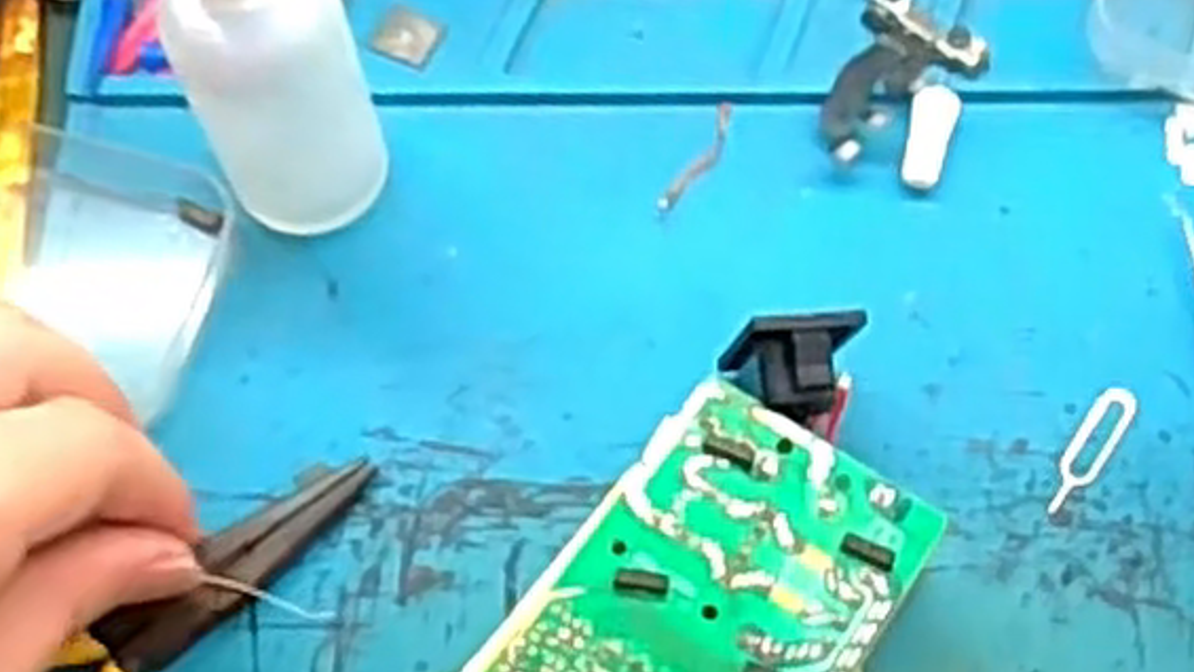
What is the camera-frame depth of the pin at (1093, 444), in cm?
32.7
